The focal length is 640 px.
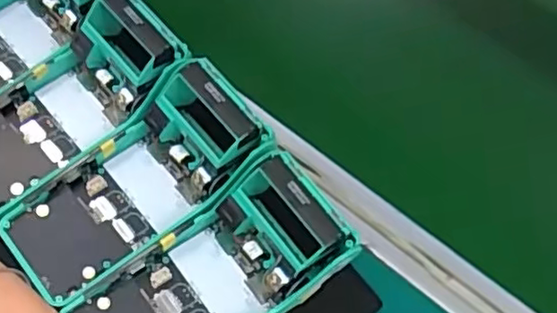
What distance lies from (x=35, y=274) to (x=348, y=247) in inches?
7.53

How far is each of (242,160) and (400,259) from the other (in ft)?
0.46

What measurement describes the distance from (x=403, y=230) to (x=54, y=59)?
0.917 feet

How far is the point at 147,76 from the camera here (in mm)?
434

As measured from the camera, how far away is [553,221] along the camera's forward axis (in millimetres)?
713

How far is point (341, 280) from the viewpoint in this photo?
436 mm

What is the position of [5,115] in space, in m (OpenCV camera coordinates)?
(-0.194, -0.031, 0.436)

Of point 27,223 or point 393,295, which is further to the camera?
point 393,295

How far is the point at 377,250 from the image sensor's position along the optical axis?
1.538 ft

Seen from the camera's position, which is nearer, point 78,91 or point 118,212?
point 118,212

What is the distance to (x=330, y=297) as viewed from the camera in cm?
43.3

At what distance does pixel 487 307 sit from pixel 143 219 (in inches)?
9.41

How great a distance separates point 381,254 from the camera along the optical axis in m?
0.47

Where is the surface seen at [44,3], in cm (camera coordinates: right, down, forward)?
(-18.0, -11.9, 48.5)

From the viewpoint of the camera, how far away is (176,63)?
1.396ft

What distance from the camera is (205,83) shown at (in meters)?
0.42

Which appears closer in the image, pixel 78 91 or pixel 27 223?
pixel 27 223

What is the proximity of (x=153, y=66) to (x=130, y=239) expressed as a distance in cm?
11.6

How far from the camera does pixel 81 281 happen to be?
0.39 meters

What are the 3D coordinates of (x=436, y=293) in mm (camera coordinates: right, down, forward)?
(105, 95, 462)

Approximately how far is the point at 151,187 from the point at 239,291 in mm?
95
